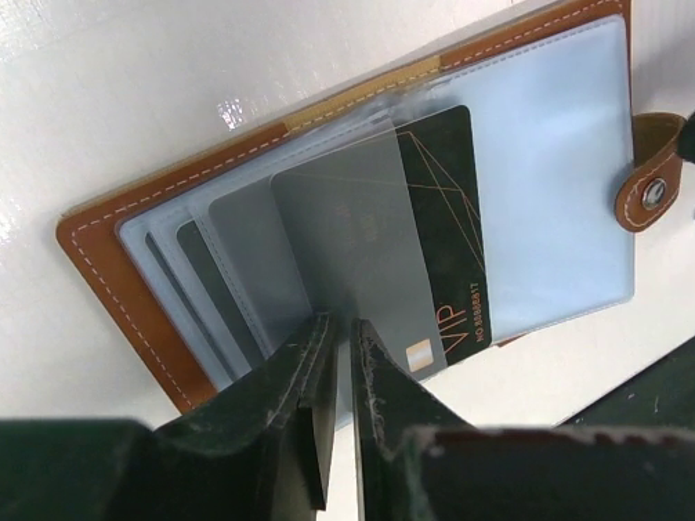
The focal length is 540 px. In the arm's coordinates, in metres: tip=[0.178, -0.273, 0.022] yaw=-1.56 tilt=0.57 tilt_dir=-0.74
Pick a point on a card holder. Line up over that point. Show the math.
Card holder: pixel (558, 149)
Going straight down, the gripper lands at: (338, 320)
Offset right in the picture ~ 0.064 m
Offset up in the picture ~ 0.042 m
Picture right, in the arm's axes = (cos(yaw), sin(yaw)) = (cos(-1.56), sin(-1.56)) = (0.011, -1.000)
Picture up, in the arm's axes = (-sin(yaw), cos(yaw)) = (1.000, 0.011)
Move = offset right * picture right + offset up * picture up = 0.064 * (0.011, -1.000) + 0.042 * (1.000, 0.011) = (0.043, -0.064) m
Target = tip + move = (0.178, -0.273) + (0.043, -0.064) = (0.221, -0.337) m
Length of the move = sqrt(0.043**2 + (-0.064)**2) = 0.077 m
Lined up already (within 0.02 m)? 0.077 >= 0.02, so no
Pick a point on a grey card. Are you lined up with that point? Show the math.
Grey card: pixel (330, 239)
Going straight down, the gripper lands at: (338, 320)
Offset right in the picture ~ -0.002 m
Offset up in the picture ~ 0.026 m
Picture right, in the arm's axes = (cos(yaw), sin(yaw)) = (cos(-1.56), sin(-1.56)) = (0.011, -1.000)
Picture up, in the arm's axes = (-sin(yaw), cos(yaw)) = (1.000, 0.011)
Move = offset right * picture right + offset up * picture up = -0.002 * (0.011, -1.000) + 0.026 * (1.000, 0.011) = (0.026, 0.002) m
Target = tip + move = (0.178, -0.273) + (0.026, 0.002) = (0.204, -0.271) m
Length of the move = sqrt(0.026**2 + 0.002**2) = 0.026 m
Lined up (within 0.02 m)? 0.026 >= 0.02, so no
